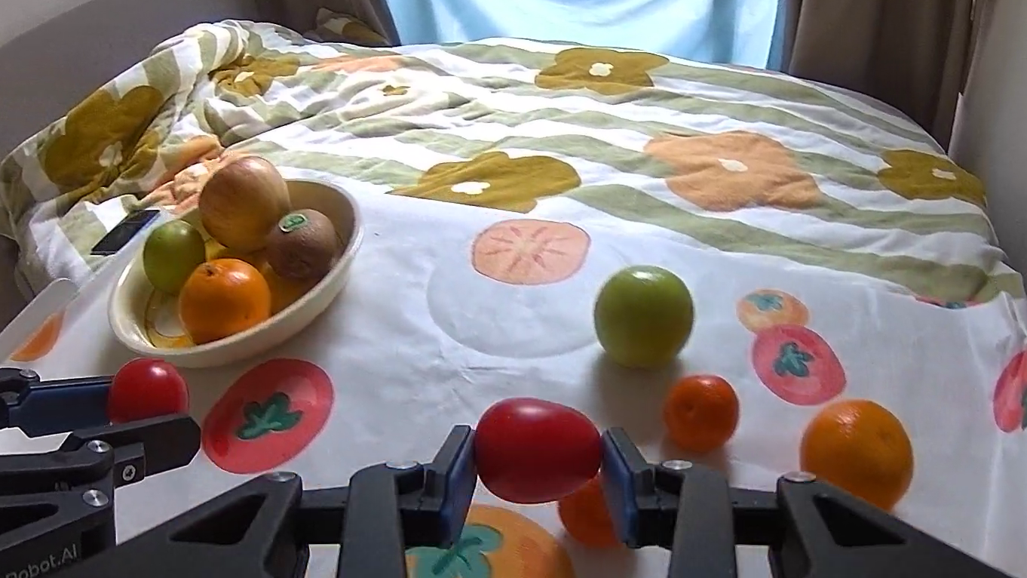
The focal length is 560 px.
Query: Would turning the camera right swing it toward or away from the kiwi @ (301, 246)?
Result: away from
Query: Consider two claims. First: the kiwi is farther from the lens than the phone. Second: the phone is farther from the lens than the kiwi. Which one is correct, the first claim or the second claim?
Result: the second claim
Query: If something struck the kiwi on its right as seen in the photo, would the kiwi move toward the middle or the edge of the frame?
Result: the edge
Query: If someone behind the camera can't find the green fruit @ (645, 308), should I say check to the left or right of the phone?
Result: right
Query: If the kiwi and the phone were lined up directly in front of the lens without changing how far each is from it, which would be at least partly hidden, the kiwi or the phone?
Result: the phone
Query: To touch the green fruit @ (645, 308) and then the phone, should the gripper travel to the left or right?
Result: left
